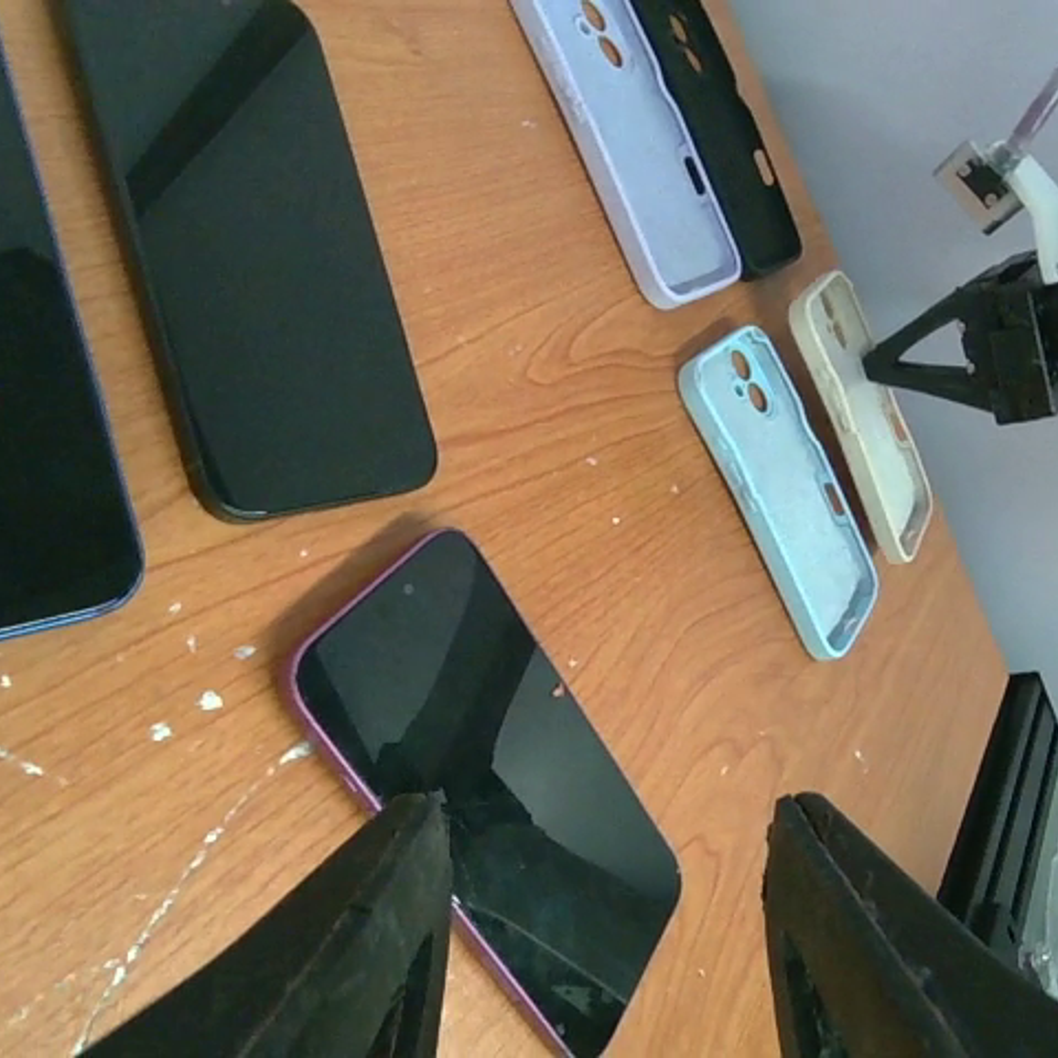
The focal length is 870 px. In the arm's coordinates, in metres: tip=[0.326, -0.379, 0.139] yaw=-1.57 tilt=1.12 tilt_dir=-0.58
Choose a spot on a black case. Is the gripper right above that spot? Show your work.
Black case: at (699, 76)
Going straight down, the gripper lands at: (142, 876)
Offset right in the image ≈ 0.183 m
Offset up in the image ≈ 0.382 m
Image right, in the arm's axes = (cos(yaw), sin(yaw)) = (cos(-1.57), sin(-1.57)) = (0.001, -1.000)
Image up, in the arm's axes = (-sin(yaw), cos(yaw)) = (1.000, 0.001)
Move = offset right * image right + offset up * image up = 0.183 * (0.001, -1.000) + 0.382 * (1.000, 0.001) = (0.382, -0.183) m
Goal = tip + move = (0.326, -0.379) + (0.382, -0.183) = (0.708, -0.562) m
Distance to move = sqrt(0.382^2 + (-0.183)^2) = 0.424 m
Lined up (within 0.02 m)? 0.424 >= 0.02, so no
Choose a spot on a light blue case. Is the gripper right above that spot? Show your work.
Light blue case: at (739, 395)
Going straight down, the gripper lands at: (142, 876)
Offset right in the image ≈ 0.217 m
Offset up in the image ≈ 0.212 m
Image right, in the arm's axes = (cos(yaw), sin(yaw)) = (cos(-1.57), sin(-1.57)) = (0.001, -1.000)
Image up, in the arm's axes = (-sin(yaw), cos(yaw)) = (1.000, 0.001)
Move = offset right * image right + offset up * image up = 0.217 * (0.001, -1.000) + 0.212 * (1.000, 0.001) = (0.212, -0.217) m
Goal = tip + move = (0.326, -0.379) + (0.212, -0.217) = (0.538, -0.596) m
Distance to move = sqrt(0.212^2 + (-0.217)^2) = 0.303 m
Lined up (within 0.02 m)? 0.303 >= 0.02, so no
